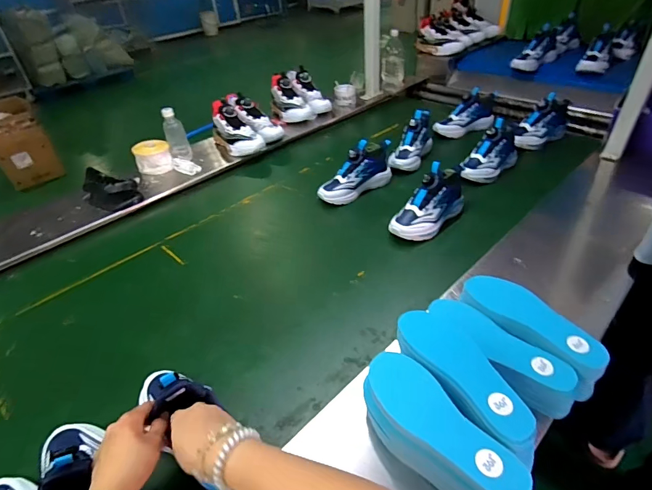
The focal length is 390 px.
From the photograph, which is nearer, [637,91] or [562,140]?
[637,91]

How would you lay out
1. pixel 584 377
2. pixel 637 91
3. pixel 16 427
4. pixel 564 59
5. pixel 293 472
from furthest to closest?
1. pixel 564 59
2. pixel 637 91
3. pixel 16 427
4. pixel 584 377
5. pixel 293 472

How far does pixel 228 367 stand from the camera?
2.196 ft

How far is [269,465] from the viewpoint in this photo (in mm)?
379

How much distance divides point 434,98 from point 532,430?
1473 millimetres

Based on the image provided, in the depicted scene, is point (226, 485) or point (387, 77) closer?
point (226, 485)

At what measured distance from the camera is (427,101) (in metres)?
1.650

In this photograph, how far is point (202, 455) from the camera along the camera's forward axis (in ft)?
1.316

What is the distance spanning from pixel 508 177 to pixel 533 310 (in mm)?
614

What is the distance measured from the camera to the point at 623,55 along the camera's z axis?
1347mm

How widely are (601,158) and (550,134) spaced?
0.168 m

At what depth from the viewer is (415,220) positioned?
0.873m

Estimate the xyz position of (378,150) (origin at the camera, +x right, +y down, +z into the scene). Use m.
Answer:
(0.136, -0.248, 1.018)

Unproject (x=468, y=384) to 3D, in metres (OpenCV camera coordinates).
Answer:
(0.174, 0.171, 0.476)

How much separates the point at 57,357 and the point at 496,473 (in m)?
0.757

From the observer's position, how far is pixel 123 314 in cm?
82.3

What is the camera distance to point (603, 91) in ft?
4.113

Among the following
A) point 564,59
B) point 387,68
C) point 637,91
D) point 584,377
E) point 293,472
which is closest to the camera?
point 293,472

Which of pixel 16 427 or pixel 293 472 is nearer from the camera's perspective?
pixel 293 472

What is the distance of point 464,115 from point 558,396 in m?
0.959

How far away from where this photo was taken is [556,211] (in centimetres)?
98.3

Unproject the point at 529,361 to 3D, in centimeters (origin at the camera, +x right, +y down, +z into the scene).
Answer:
(27.9, 16.0, 53.4)

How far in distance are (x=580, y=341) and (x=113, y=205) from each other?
1.073m
